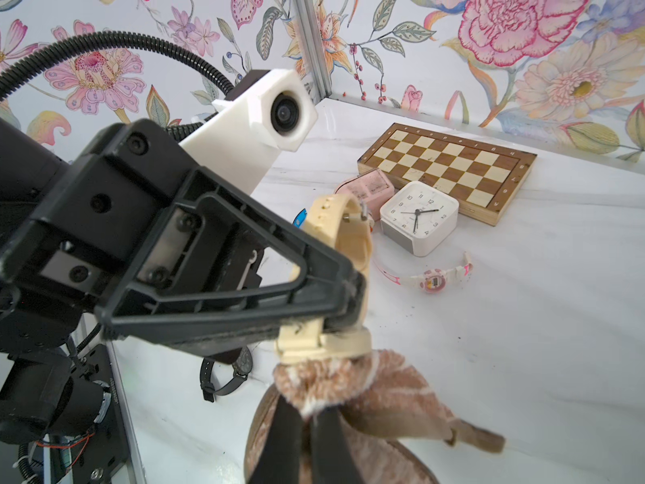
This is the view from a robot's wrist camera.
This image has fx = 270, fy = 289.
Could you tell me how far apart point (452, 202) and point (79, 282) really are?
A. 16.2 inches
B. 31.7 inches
A
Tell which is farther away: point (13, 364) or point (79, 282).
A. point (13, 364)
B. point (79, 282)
A
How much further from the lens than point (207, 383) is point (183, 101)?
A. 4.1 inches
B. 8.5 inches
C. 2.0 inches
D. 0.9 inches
B
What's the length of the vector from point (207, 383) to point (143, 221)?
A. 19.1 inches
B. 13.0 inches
B
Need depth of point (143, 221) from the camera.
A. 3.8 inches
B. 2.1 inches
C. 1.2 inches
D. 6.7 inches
A
